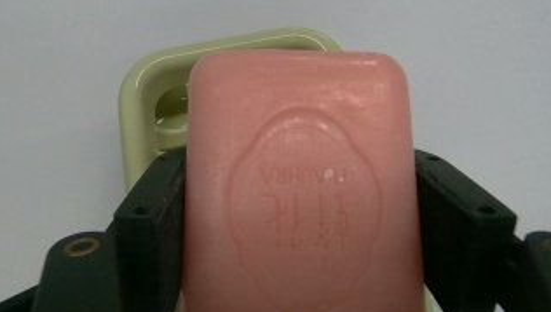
farther one between point (163, 260) and the pale green soap dish at pixel (147, 93) ... the pale green soap dish at pixel (147, 93)
estimated depth of point (374, 11) ... 19 centimeters
the pink soap bar at pixel (300, 206) distance to camera ... 8 centimeters
distance from camera to point (508, 305) ... 7 centimeters
farther of point (218, 204) and point (81, 49) ... point (81, 49)
range to point (176, 223) ... 8 centimeters
camera depth of point (234, 156) ... 8 centimeters
